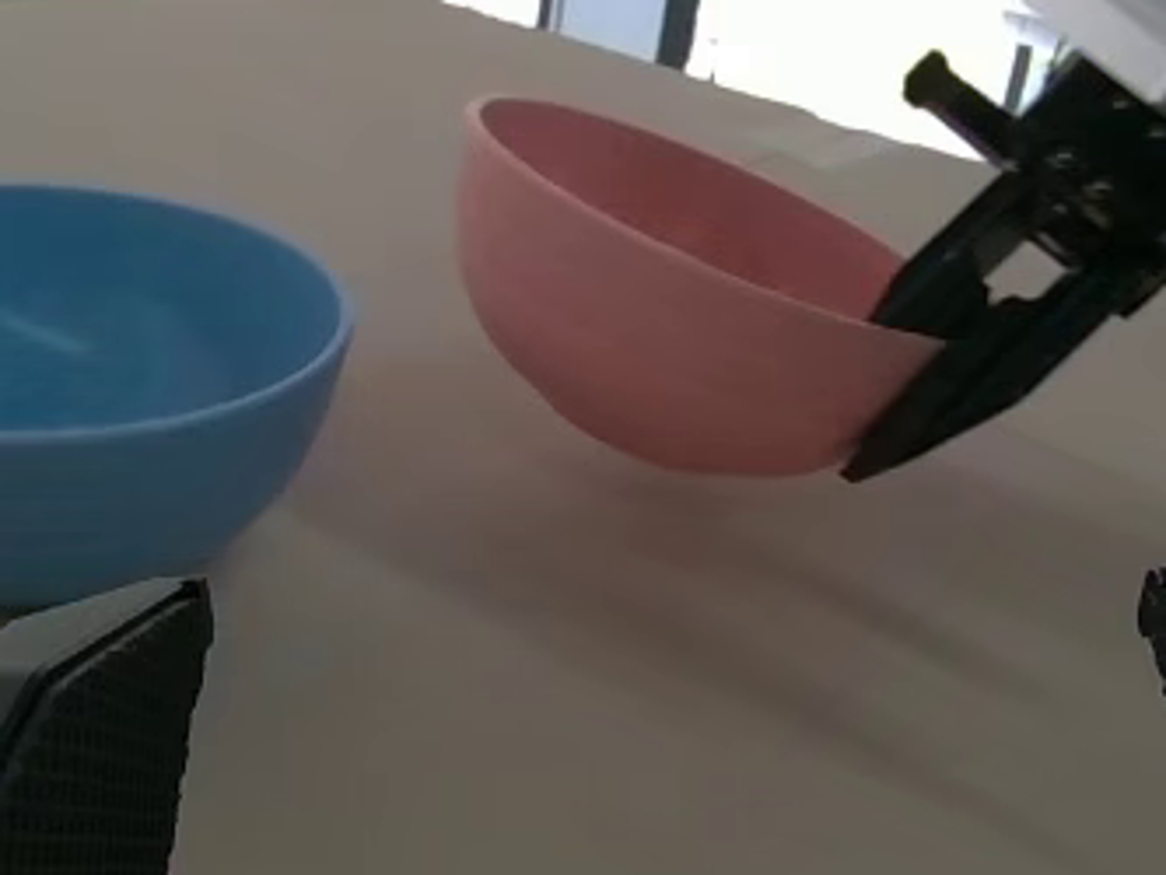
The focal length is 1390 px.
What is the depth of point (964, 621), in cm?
32.2
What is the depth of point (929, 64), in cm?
31.6
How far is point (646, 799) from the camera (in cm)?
25.6
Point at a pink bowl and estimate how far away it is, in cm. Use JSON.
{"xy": [688, 288], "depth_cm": 30.1}
